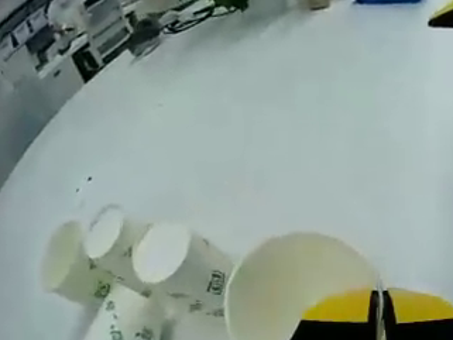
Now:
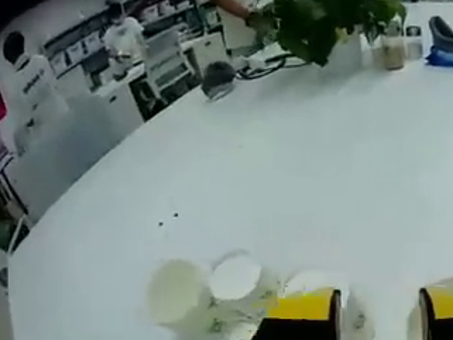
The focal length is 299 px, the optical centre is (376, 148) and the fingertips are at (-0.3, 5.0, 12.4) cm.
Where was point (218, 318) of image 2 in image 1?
[103, 280]
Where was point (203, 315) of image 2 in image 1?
[87, 276]
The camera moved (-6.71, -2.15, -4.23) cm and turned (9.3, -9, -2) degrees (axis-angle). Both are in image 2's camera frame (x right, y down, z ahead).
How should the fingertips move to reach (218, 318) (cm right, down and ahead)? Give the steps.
In image 1: (103, 280)
Lens distortion: too large to triangulate
Estimated depth ≈ 21.7 cm
Right of the camera ≈ -14.8 cm
Down from the camera ≈ 15.8 cm
From the fingertips = (right, down, depth) − fingertips = (-14.8, 15.8, 21.7) − (-0.3, 5.0, 12.4) = (-14.5, 10.8, 9.3) cm
Is that point where the fingertips would close? no
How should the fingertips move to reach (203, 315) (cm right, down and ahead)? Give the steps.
In image 1: (87, 276)
Lens distortion: too large to triangulate
Estimated depth ≈ 19.8 cm
Right of the camera ≈ -15.0 cm
Down from the camera ≈ 14.5 cm
From the fingertips = (right, down, depth) − fingertips = (-15.0, 14.5, 19.8) − (-0.3, 5.0, 12.4) = (-14.7, 9.5, 7.4) cm
Is that point where the fingertips would close? no
